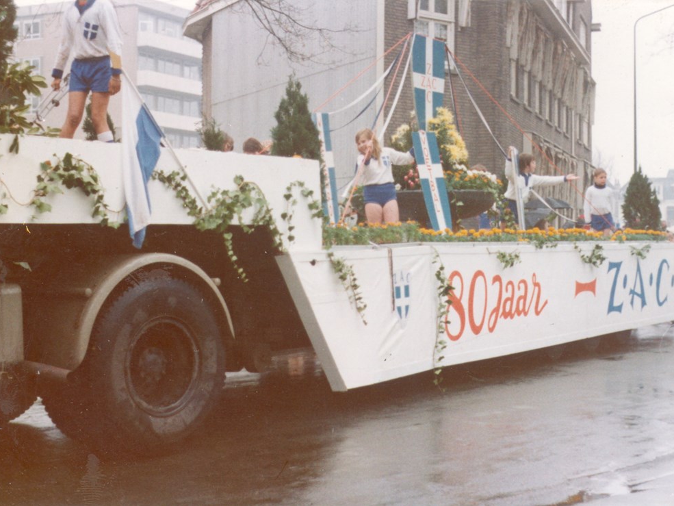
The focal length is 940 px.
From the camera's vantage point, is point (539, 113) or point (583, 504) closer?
point (583, 504)

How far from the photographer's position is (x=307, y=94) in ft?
67.2

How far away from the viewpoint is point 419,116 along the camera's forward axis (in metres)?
11.7

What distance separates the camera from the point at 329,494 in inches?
189

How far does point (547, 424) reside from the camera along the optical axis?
659cm

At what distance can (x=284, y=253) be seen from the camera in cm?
628

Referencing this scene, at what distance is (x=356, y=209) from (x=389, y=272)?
212 inches

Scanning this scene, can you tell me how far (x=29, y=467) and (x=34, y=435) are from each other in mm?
1120

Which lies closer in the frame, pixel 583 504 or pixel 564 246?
pixel 583 504

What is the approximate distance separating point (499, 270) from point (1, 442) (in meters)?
4.61

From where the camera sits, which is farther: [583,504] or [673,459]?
[673,459]

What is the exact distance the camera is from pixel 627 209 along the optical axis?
103 feet

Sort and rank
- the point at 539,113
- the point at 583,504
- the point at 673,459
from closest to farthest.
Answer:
the point at 583,504 → the point at 673,459 → the point at 539,113

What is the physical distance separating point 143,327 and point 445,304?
3160 mm

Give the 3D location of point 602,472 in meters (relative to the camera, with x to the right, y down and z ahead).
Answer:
(1.46, 1.20, 5.16)

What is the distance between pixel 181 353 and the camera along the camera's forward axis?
5.63m

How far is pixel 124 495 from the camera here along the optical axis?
4.77m

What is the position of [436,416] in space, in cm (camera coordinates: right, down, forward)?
(73, 121, 696)

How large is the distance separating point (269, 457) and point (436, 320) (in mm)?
2568

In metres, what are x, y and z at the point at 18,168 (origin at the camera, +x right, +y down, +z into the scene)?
(-1.62, -0.43, 4.78)

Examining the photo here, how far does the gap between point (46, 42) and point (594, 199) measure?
9462 millimetres

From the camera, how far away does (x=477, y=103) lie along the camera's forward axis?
26.7 metres

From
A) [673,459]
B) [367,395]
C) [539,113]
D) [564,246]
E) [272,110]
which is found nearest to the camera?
[673,459]
